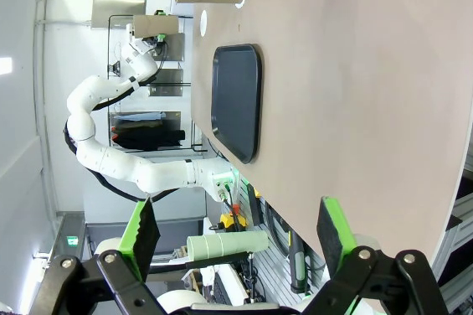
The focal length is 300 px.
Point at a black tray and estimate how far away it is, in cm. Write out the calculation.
Location: (238, 68)
Edges: (234, 154), (238, 45)
Apparent span = √((238 - 234)² + (154 - 45)²) = 109 px
Actual span ≈ 26.3 cm
Distance = focal length × actual span / apparent span = 300 × 26.3 / 109 = 72.4 cm
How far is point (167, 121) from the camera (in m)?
4.51
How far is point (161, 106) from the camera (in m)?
4.46
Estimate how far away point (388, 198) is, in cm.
29.5
